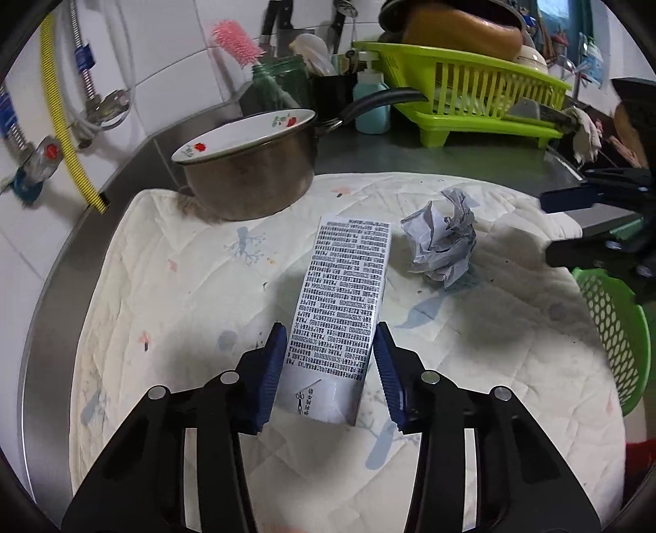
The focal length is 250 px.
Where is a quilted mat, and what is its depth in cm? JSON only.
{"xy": [164, 287], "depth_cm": 24.2}
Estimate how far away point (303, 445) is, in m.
0.140
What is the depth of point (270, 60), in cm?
31.2
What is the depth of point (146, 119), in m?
0.297
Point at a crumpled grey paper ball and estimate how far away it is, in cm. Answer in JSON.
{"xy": [441, 242], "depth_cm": 18.3}
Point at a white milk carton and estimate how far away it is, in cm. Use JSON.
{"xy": [349, 279], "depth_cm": 12.3}
